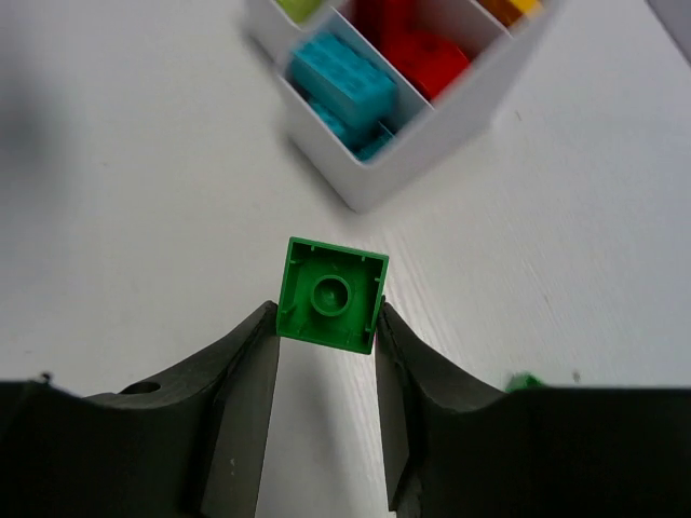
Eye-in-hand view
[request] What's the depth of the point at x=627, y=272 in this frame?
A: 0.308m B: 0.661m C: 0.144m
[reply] A
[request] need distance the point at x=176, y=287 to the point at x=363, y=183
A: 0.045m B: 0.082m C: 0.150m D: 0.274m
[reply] C
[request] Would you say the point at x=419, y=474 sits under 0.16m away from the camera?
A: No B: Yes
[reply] B
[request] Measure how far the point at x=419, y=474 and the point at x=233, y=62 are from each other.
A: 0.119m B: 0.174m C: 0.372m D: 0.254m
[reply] C
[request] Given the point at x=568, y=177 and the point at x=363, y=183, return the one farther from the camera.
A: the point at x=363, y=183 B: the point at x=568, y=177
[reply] B
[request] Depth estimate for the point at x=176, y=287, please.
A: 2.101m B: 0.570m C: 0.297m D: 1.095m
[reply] C
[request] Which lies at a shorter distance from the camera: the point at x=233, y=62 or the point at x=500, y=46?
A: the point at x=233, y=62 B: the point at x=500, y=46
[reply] B
